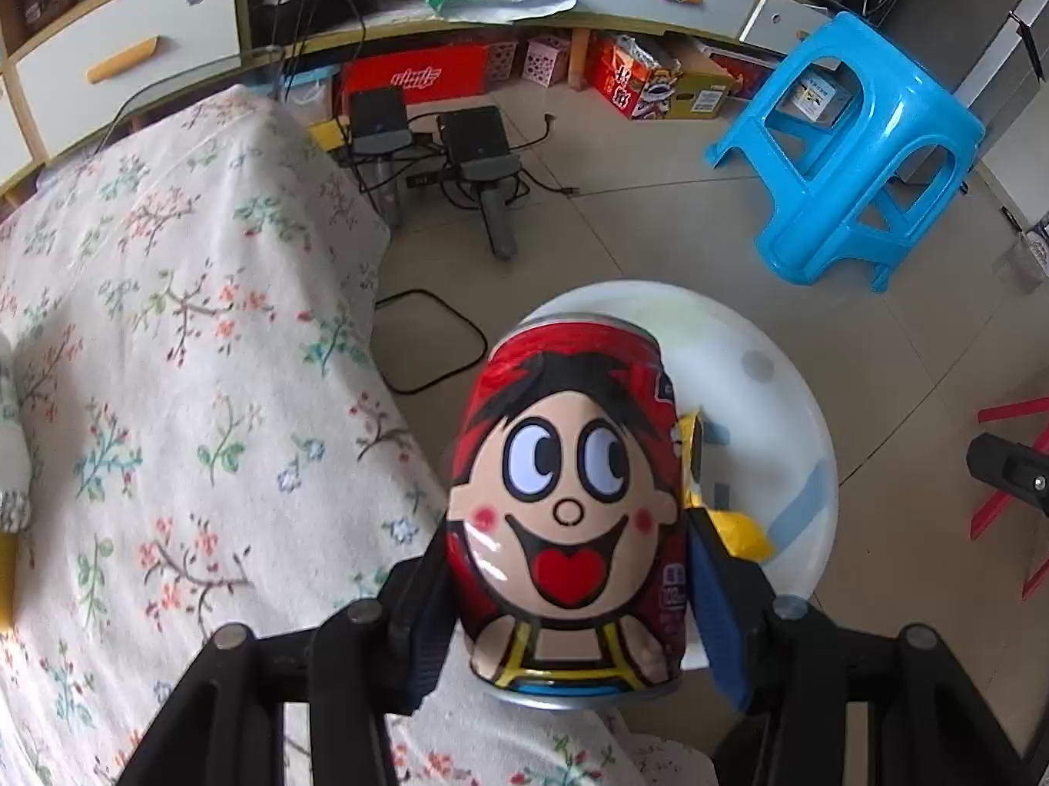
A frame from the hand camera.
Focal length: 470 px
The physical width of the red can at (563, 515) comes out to 5.0 cm.
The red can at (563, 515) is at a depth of 8.8 cm.
